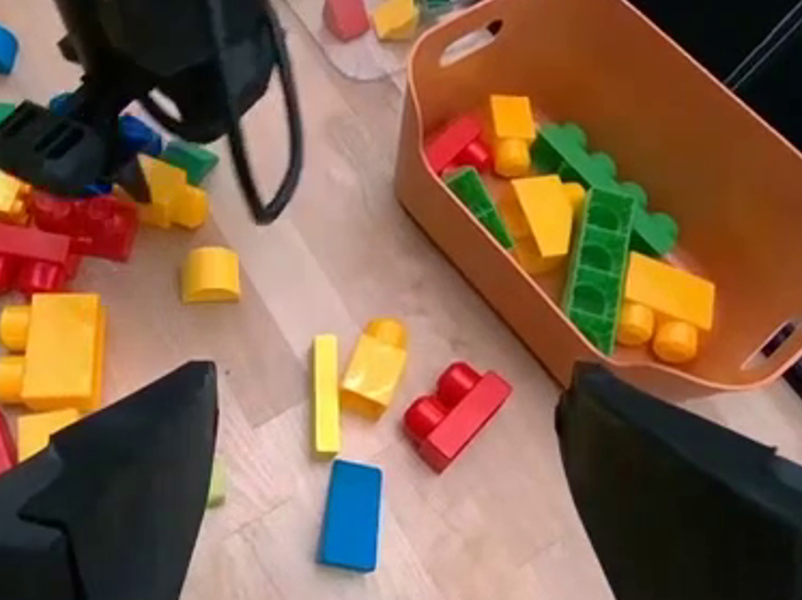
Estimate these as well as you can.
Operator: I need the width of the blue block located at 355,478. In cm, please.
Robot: 3.1 centimeters.
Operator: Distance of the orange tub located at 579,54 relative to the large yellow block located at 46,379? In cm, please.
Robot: 41.4 centimeters.
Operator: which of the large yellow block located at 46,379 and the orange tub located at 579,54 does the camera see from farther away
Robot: The orange tub.
